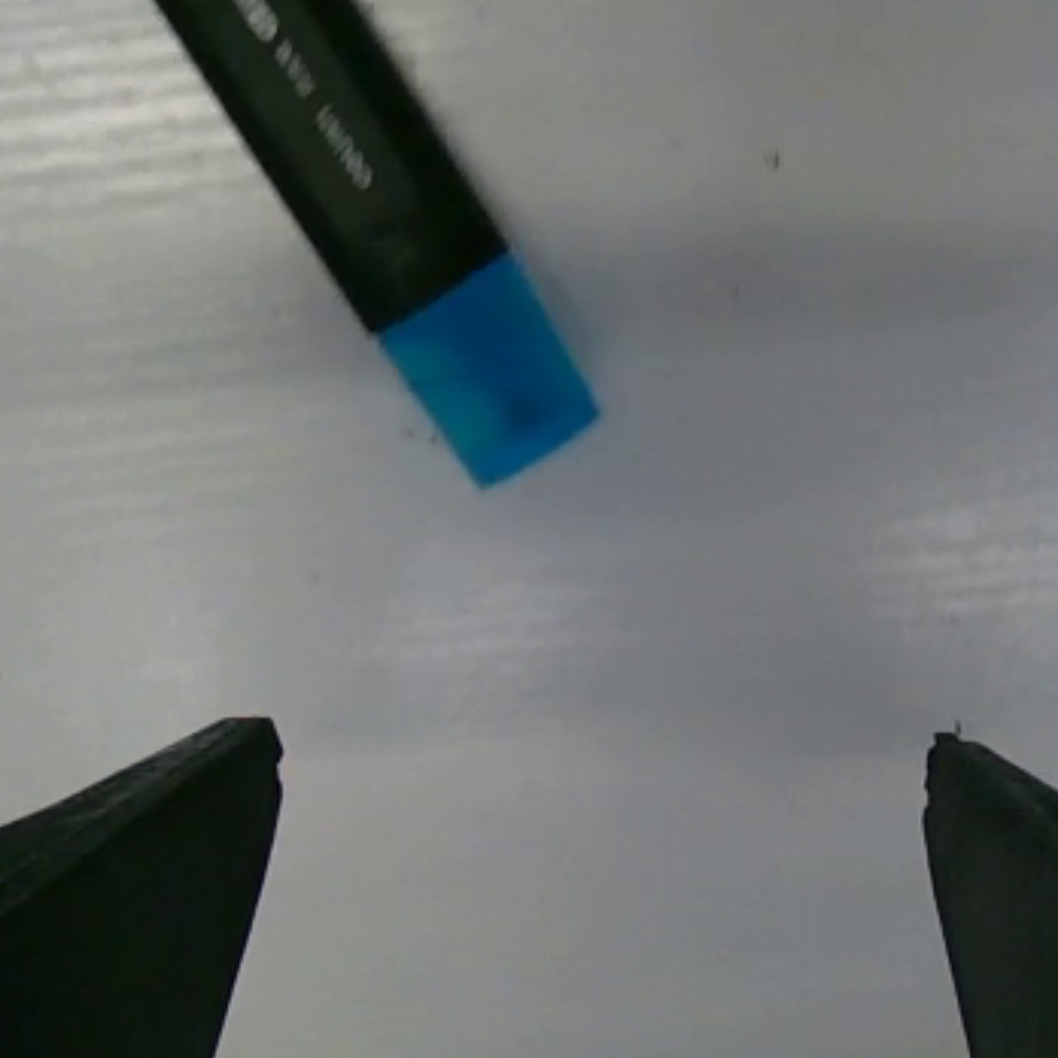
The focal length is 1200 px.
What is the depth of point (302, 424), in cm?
21.0
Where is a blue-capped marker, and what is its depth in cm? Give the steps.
Pixel: (266, 16)
Edge pixels: (281, 196), (422, 106)
Size in pixels = sqrt((422 - 281)**2 + (196 - 106)**2) = 167 px
True size ~ 2.6 cm
Depth = focal length * true size / size in pixels = 1200 * 2.6 / 167 = 18.7 cm
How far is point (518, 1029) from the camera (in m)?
0.272
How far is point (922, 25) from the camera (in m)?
0.193
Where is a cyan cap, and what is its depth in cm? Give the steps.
Pixel: (481, 354)
Edge pixels: (444, 296), (547, 454)
Size in pixels = sqrt((547 - 444)**2 + (454 - 296)**2) = 189 px
True size ~ 3.1 cm
Depth = focal length * true size / size in pixels = 1200 * 3.1 / 189 = 19.7 cm
